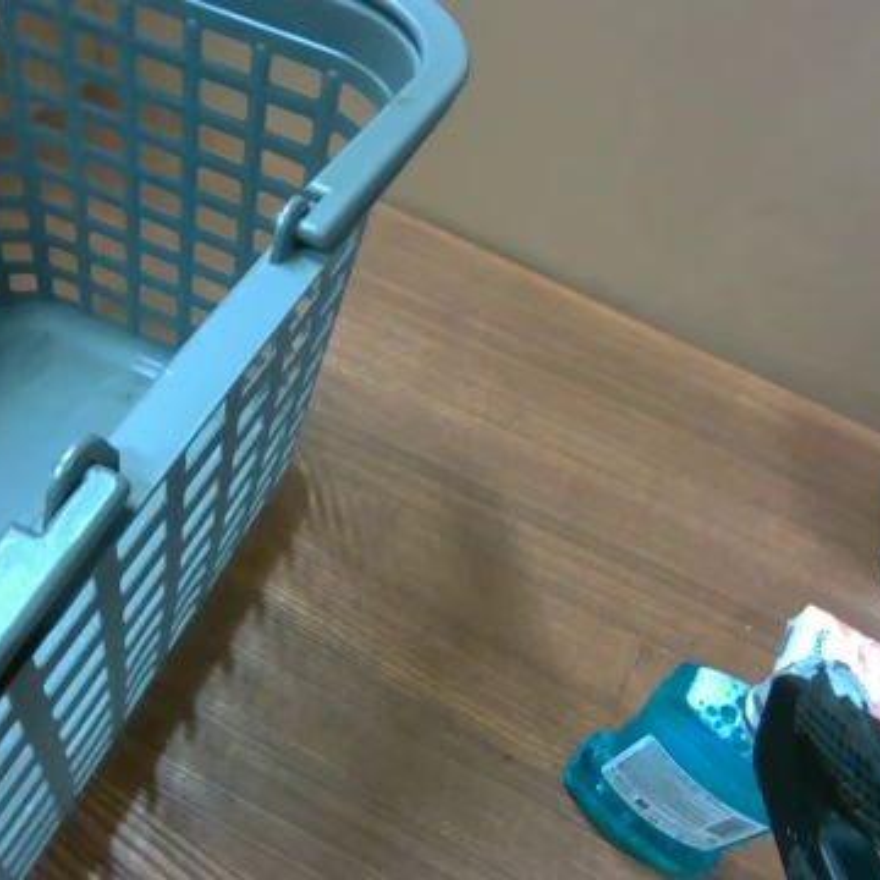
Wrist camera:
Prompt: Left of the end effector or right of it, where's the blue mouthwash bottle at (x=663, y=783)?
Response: right

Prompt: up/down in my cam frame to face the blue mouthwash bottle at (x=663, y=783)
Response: down

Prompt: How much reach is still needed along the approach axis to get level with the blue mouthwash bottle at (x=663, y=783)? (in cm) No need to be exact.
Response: 17 centimeters

